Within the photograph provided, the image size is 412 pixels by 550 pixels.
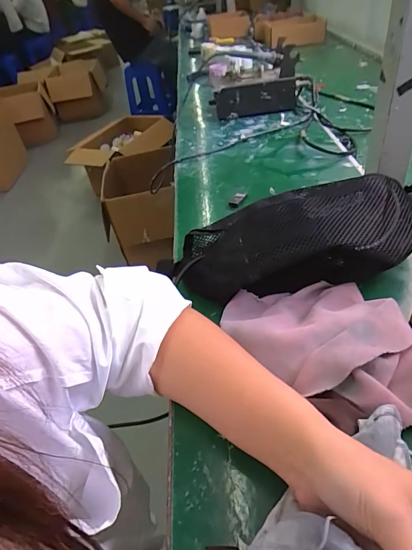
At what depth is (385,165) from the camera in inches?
17.91

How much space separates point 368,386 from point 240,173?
1.520 ft

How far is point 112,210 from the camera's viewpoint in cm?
147.2

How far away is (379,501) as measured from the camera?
177 mm

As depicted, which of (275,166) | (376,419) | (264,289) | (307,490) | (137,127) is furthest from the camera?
(137,127)

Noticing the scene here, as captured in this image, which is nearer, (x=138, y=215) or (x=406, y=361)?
(x=406, y=361)

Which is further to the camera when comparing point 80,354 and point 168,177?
point 168,177

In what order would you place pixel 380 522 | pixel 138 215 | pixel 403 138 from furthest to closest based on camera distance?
1. pixel 138 215
2. pixel 403 138
3. pixel 380 522

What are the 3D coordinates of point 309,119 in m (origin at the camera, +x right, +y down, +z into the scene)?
(0.221, -0.330, 0.788)

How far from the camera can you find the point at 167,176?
1304 mm

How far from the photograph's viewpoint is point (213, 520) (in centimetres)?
25.5

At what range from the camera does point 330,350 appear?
0.956 ft

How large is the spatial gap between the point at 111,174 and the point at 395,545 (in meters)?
1.818

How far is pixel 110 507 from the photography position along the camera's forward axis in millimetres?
255

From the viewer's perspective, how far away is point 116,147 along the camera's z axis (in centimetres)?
253.2

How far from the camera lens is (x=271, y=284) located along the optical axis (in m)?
0.378

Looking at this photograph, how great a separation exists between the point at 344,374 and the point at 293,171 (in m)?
0.435

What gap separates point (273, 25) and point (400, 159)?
1333mm

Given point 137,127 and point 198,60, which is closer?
point 198,60

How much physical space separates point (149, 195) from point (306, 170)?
88.5 centimetres

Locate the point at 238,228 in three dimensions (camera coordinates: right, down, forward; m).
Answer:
(0.036, -0.051, 0.404)

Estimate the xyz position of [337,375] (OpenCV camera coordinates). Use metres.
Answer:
(0.100, 0.076, 0.276)

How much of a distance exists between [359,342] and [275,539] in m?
0.150
